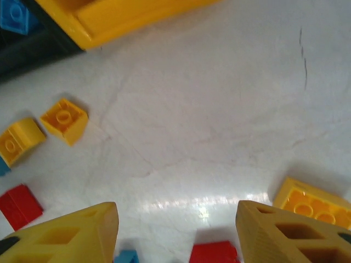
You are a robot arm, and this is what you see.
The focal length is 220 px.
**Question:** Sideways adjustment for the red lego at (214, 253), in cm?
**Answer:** 3.7 centimeters to the right.

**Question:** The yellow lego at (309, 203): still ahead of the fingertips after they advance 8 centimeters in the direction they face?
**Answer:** No.

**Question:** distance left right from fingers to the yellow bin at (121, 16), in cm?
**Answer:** 3.9 centimeters to the left.

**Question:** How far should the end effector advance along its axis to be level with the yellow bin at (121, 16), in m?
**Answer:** Around 0.107 meters.

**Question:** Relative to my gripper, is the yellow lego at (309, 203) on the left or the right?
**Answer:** Right.

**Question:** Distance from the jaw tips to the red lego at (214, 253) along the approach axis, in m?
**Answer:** Around 0.062 meters.

